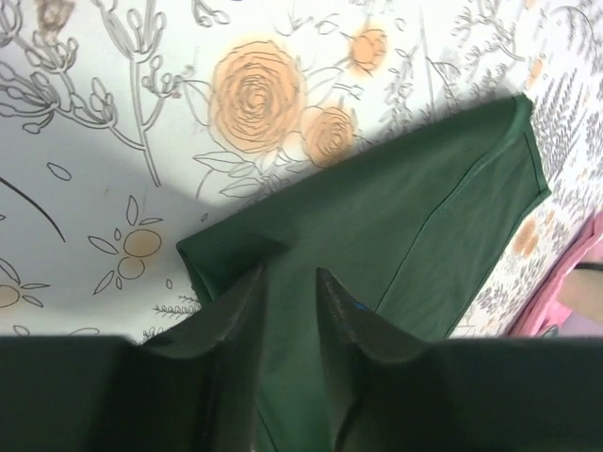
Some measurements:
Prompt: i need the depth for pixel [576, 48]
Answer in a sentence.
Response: The photo places pixel [576, 48] at a depth of 27.0 cm.

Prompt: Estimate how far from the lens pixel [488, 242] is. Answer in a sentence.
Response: The depth at pixel [488, 242] is 31.9 cm.

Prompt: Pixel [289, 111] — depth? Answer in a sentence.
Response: Along the camera's viewing axis, pixel [289, 111] is 14.3 cm out.

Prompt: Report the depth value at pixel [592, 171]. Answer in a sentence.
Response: The camera is separated from pixel [592, 171] by 43.6 cm.

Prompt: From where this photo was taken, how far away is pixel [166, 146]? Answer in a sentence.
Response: The distance from the camera to pixel [166, 146] is 12.0 cm.

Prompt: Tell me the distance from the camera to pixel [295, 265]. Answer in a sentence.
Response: From where the picture was taken, pixel [295, 265] is about 17.3 cm away.

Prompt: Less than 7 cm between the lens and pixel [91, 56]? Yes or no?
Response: No.

